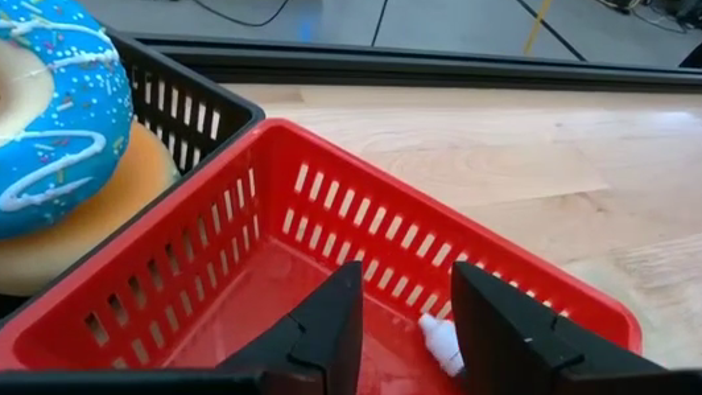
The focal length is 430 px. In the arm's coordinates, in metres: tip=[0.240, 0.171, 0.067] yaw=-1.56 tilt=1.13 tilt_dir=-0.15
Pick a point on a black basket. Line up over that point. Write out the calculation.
Black basket: at (197, 132)
Spot straight below the gripper: (330, 382)
Offset right in the image ~ -0.072 m
Offset up in the image ~ 0.085 m
Image right, in the arm's axes = (cos(yaw), sin(yaw)) = (cos(-1.56), sin(-1.56)) = (0.011, -1.000)
Image up, in the arm's axes = (-sin(yaw), cos(yaw)) = (1.000, 0.011)
Move = offset right * image right + offset up * image up = -0.072 * (0.011, -1.000) + 0.085 * (1.000, 0.011) = (0.084, 0.073) m
New position = tip + move = (0.240, 0.171) + (0.084, 0.073) = (0.324, 0.244) m
Distance to move = sqrt(0.084**2 + 0.073**2) = 0.111 m
Lined up already (within 0.02 m)? 0.111 >= 0.02, so no
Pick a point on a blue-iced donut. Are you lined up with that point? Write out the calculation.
Blue-iced donut: at (29, 157)
Spot straight below the gripper: (330, 382)
Offset right in the image ~ -0.104 m
Offset up in the image ~ 0.029 m
Image right, in the arm's axes = (cos(yaw), sin(yaw)) = (cos(-1.56), sin(-1.56)) = (0.011, -1.000)
Image up, in the arm's axes = (-sin(yaw), cos(yaw)) = (1.000, 0.011)
Move = offset right * image right + offset up * image up = -0.104 * (0.011, -1.000) + 0.029 * (1.000, 0.011) = (0.028, 0.104) m
New position = tip + move = (0.240, 0.171) + (0.028, 0.104) = (0.268, 0.275) m
Distance to move = sqrt(0.028**2 + 0.104**2) = 0.108 m
Lined up (within 0.02 m)? 0.108 >= 0.02, so no
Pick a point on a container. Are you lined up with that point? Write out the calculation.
Container: at (285, 210)
Spot straight below the gripper: (330, 382)
Offset right in the image ~ -0.028 m
Offset up in the image ~ 0.061 m
Image right, in the arm's axes = (cos(yaw), sin(yaw)) = (cos(-1.56), sin(-1.56)) = (0.011, -1.000)
Image up, in the arm's axes = (-sin(yaw), cos(yaw)) = (1.000, 0.011)
Move = offset right * image right + offset up * image up = -0.028 * (0.011, -1.000) + 0.061 * (1.000, 0.011) = (0.061, 0.029) m
New position = tip + move = (0.240, 0.171) + (0.061, 0.029) = (0.301, 0.200) m
Distance to move = sqrt(0.061**2 + 0.029**2) = 0.068 m
Lined up (within 0.02 m)? 0.068 >= 0.02, so no
